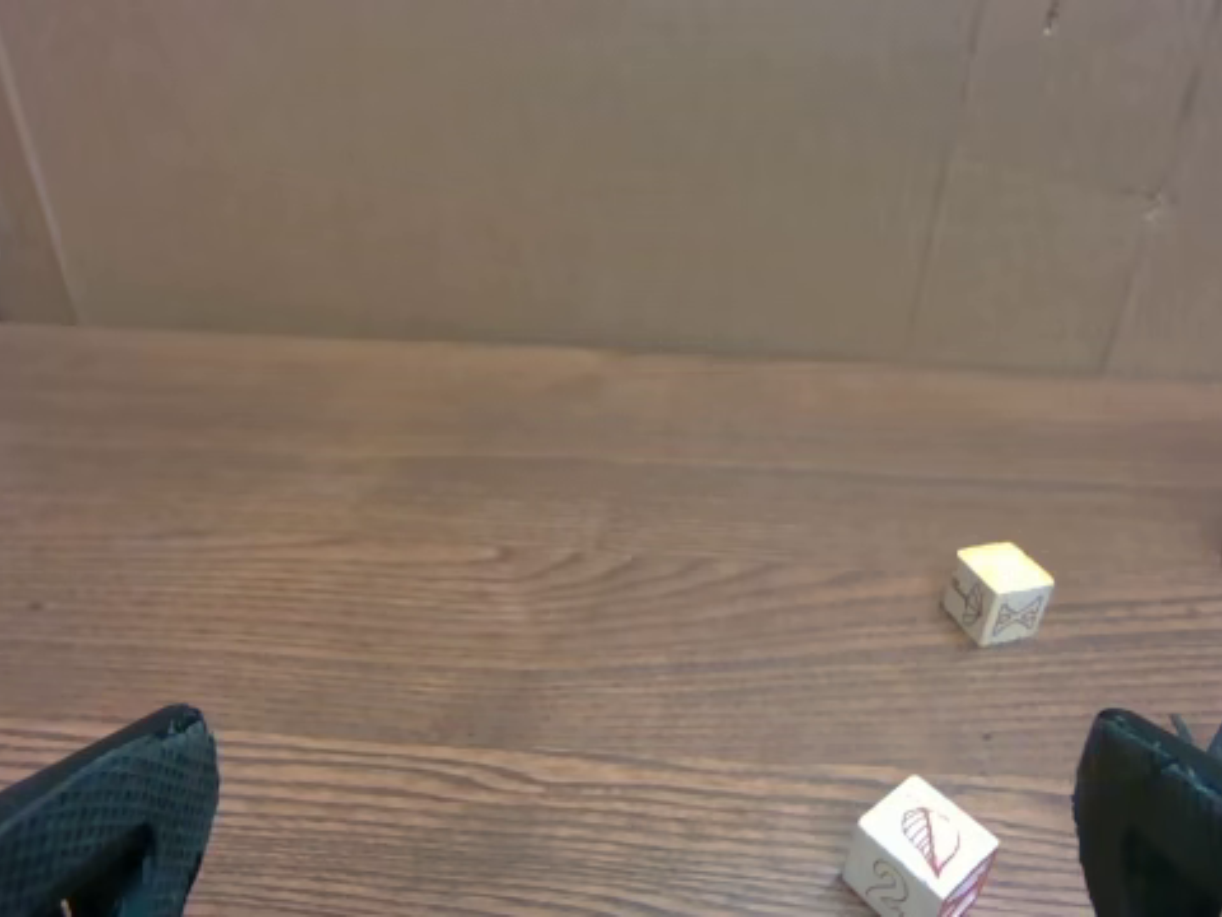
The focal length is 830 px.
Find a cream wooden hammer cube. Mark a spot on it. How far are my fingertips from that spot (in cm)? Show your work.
Where the fingertips would meet: at (625, 753), depth: about 9.5 cm
Cream wooden hammer cube: at (1001, 587), depth: about 34.1 cm
Forward = object depth - fingertip depth = 34.1 - 9.5 = 24.6 cm
Right of the fingertips: about 15.3 cm
Down from the fingertips: about 1.9 cm
Straight-line distance = sqrt(forward^2 + right^2 + down^2) = sqrt(24.6^2 + 15.3^2 + 1.9^2) = 29.0 cm
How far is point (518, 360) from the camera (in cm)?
59.5
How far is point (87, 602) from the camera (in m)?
0.365
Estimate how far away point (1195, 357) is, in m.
0.602
